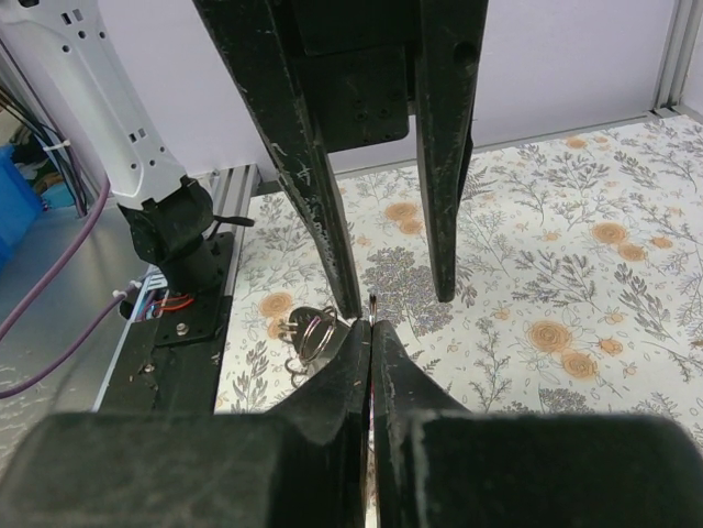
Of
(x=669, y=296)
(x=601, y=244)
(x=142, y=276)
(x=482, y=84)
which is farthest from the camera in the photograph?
(x=482, y=84)

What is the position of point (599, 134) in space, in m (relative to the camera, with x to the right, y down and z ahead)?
(0.386, -0.201, 0.720)

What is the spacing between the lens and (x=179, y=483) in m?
0.03

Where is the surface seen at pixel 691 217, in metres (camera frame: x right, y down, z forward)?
(0.405, -0.056, 0.543)

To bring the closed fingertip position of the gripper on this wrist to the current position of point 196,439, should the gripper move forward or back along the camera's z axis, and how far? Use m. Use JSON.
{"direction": "back", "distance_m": 0.116}

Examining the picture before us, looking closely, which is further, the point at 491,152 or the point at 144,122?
the point at 491,152

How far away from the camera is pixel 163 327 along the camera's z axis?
56.2 centimetres

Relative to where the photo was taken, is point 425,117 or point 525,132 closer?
point 425,117

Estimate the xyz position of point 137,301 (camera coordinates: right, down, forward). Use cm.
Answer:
(-27.1, 4.8, 61.7)

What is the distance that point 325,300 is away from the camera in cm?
55.4

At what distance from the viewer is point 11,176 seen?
2.616 feet

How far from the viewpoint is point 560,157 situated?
68.9 centimetres

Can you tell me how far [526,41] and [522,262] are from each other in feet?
1.35

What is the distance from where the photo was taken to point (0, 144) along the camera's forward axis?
87.6 centimetres

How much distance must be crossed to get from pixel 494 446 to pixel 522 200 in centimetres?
64.4

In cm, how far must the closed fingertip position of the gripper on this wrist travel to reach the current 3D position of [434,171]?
5.4

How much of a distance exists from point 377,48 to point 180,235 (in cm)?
41.7

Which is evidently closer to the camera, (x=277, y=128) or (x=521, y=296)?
(x=277, y=128)

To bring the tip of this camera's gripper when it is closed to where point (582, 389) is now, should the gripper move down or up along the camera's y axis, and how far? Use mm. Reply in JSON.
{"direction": "down", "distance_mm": 91}

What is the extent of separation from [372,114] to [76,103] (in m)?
0.36

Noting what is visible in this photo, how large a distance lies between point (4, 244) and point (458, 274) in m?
0.69

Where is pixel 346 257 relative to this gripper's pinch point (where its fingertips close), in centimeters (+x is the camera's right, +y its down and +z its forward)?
(-0.8, -2.2, 1.5)

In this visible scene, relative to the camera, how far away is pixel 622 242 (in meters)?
0.53

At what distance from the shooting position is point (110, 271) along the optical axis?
0.68 meters

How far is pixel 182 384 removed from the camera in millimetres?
497

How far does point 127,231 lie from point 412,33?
70.7 centimetres

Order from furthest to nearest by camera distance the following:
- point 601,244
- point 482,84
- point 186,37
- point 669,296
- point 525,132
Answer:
point 525,132 > point 482,84 > point 186,37 > point 601,244 > point 669,296
